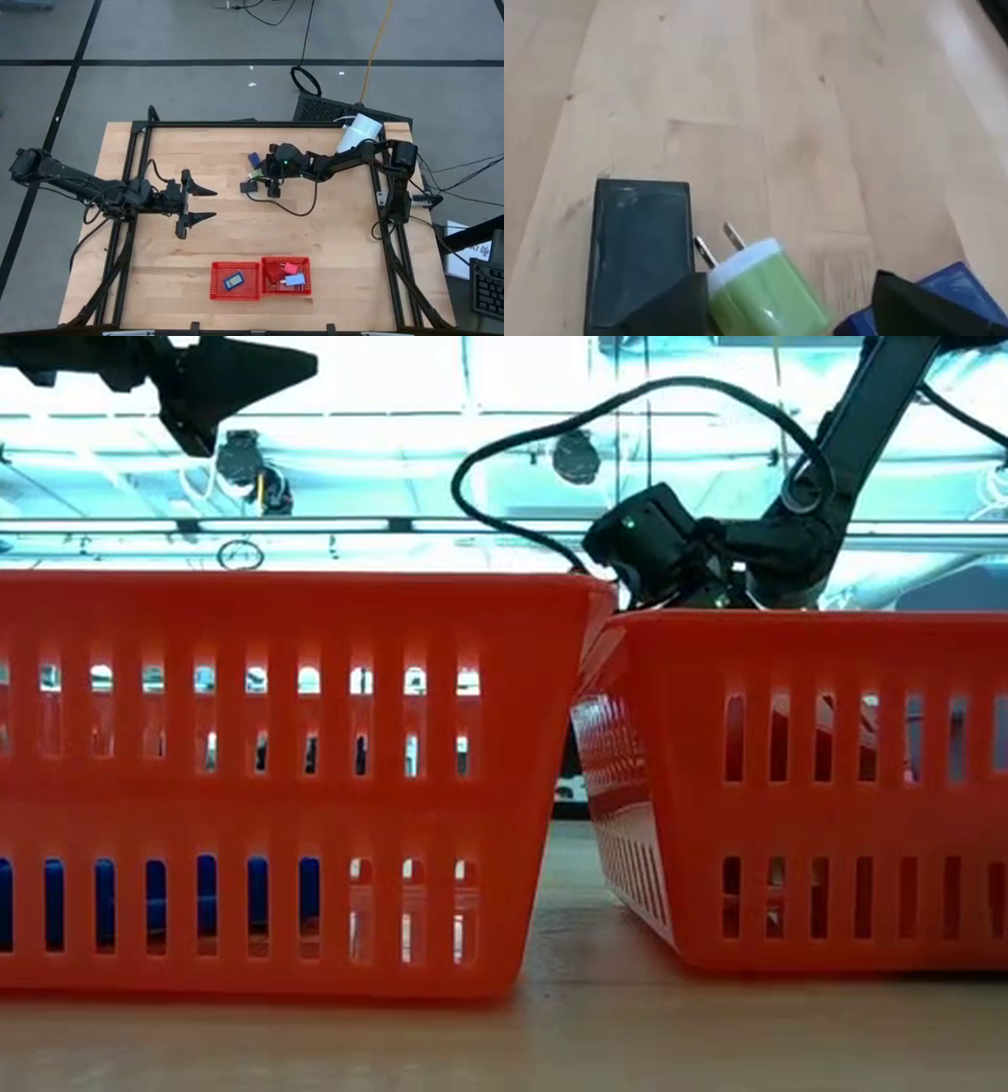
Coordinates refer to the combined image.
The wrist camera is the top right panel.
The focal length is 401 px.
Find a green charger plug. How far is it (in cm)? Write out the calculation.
Pixel: (767, 303)
Opposite edges: (713, 321), (795, 267)
Apparent span = sqrt((795 - 713)^2 + (321 - 267)^2) = 98 px
Real span: about 3.3 cm
Distance from the camera = focal length * real span / apparent span = 401 * 3.3 / 98 = 13.5 cm
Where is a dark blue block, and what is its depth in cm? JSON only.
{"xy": [961, 288], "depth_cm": 15.1}
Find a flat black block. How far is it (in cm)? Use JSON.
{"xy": [640, 252], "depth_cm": 13.3}
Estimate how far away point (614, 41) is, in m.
0.214
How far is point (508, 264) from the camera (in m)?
0.135
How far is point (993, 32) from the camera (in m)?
0.331
